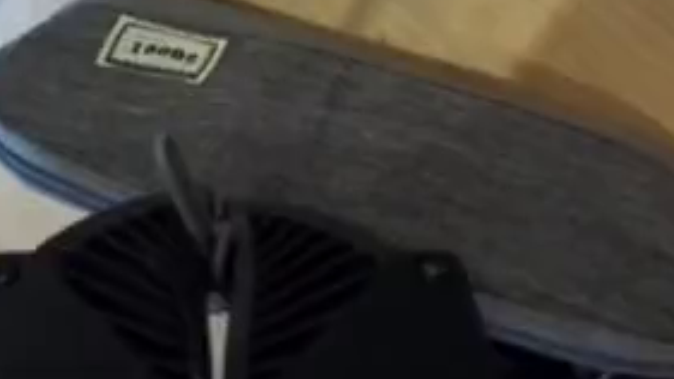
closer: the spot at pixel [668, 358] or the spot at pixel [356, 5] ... the spot at pixel [668, 358]
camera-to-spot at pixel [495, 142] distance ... 25 cm
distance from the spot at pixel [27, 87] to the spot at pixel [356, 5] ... 11 cm
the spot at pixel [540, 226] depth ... 24 cm
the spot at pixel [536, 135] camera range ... 25 cm
